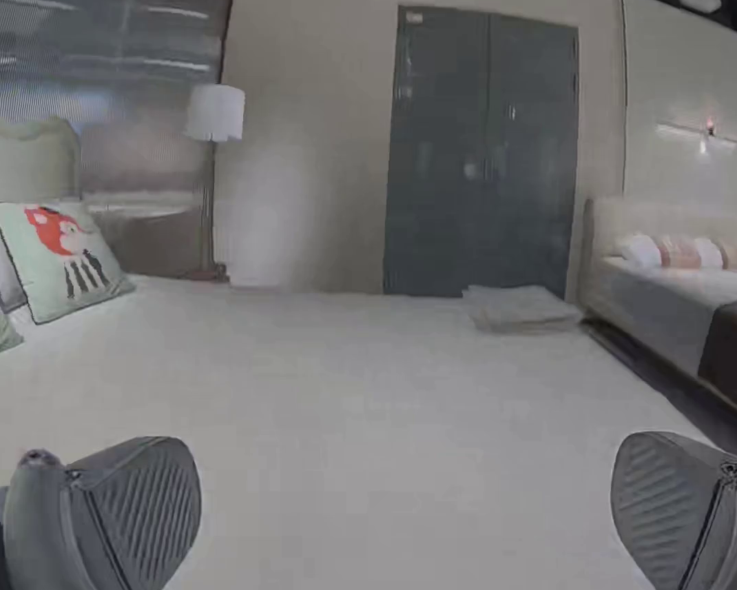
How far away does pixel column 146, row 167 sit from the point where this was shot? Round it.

Estimated at 7 ft.

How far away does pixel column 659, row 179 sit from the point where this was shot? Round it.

Estimated at 8 ft.

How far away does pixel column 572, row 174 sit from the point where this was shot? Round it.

Estimated at 9 ft.

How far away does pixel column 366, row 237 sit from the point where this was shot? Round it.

Estimated at 9 ft.

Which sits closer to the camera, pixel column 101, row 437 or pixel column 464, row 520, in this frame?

Looks like pixel column 464, row 520.

